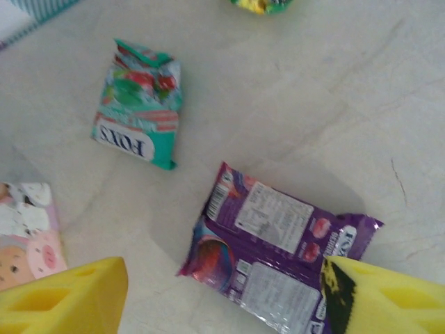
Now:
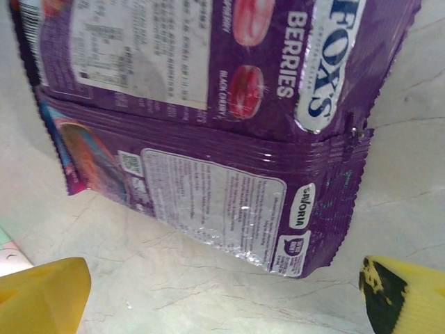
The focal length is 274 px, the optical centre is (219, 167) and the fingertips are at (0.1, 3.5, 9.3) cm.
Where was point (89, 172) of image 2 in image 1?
[207, 266]
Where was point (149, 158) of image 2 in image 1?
[256, 267]
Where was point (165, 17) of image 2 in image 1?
[288, 218]
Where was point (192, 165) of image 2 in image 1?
[277, 275]
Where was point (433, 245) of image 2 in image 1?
out of view
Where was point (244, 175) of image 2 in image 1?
[302, 285]
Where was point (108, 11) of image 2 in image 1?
[264, 207]
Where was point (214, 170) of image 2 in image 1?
[288, 280]
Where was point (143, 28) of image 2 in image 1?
[278, 218]
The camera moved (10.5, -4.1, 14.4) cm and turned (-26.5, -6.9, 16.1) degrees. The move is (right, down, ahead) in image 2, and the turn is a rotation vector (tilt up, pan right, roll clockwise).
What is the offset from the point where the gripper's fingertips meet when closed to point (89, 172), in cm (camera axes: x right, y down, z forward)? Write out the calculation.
Same point in image 1: (207, 266)
Lens distortion: small
Without the rotation = (207, 266) rotated by (26.5, 6.9, -16.1) degrees = (249, 132)
Shift in x = 249 - 89 = 160 px
Pixels from centre = 249 - 219 = 30 px
Depth = (focal length · move right - pixels from centre · move ahead) / shift = (274 · 10.5 - 30 · 14.4) / 160 = (2877 - 432) / 160 = 2445 / 160 = 15.3 cm
Right of the camera = (x - centre x) · depth / focal length = (89 - 219) · 15.3 / 274 = -7.3 cm
Down from the camera = (y - centre y) · depth / focal length = (172 - 167) · 15.3 / 274 = 0.3 cm
Offset = (right, down, depth) - fingertips = (-7.3, 0.3, 15.3) - (0.1, 3.5, 9.3) = (-7.4, -3.2, 6.0) cm
Would closing now pinch that exact spot? no
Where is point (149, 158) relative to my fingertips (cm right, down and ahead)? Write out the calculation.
Same point in image 1: (256, 267)
Lens distortion: small
Without the rotation = (256, 267) rotated by (26.5, 6.9, -16.1) degrees = (296, 120)
Shift in x = 296 - 149 = 147 px
Pixels from centre = 296 - 219 = 77 px
Depth = (focal length · move right - pixels from centre · move ahead) / shift = (274 · 10.5 - 77 · 14.4) / 147 = (2877 - 1108.8) / 147 = 1768.2 / 147 = 12.0 cm
Right of the camera = (x - centre x) · depth / focal length = (149 - 219) · 12.0 / 274 = -3.1 cm
Down from the camera = (y - centre y) · depth / focal length = (158 - 167) · 12.0 / 274 = -0.4 cm
Offset = (right, down, depth) - fingertips = (-3.1, -0.4, 12.0) - (0.1, 3.5, 9.3) = (-3.2, -3.9, 2.7) cm
Would closing now pinch that exact spot? no
